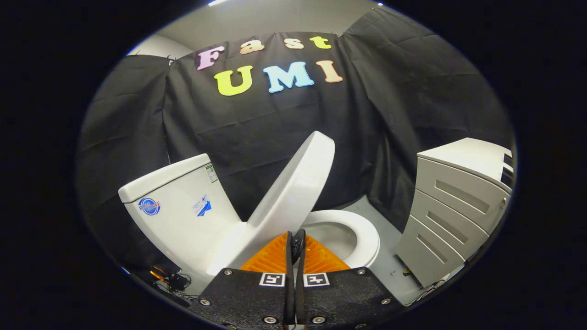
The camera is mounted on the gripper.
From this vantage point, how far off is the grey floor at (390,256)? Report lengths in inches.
18.6 in
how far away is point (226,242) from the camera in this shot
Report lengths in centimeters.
36.9 cm
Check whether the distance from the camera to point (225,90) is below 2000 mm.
yes
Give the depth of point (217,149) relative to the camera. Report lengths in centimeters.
92.5 cm
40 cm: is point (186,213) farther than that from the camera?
no
